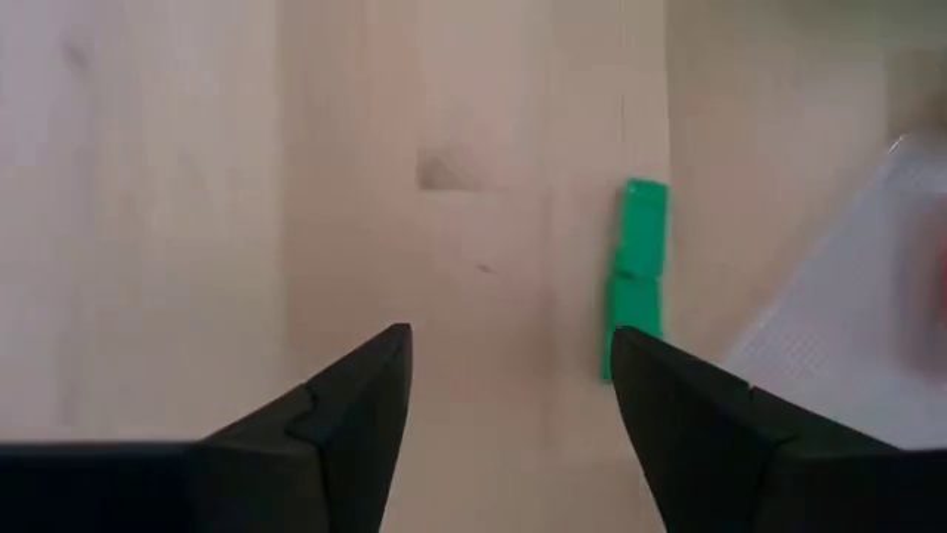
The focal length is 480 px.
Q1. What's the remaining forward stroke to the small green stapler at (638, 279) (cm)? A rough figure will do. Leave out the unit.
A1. 6

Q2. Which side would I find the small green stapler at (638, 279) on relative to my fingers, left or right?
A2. right

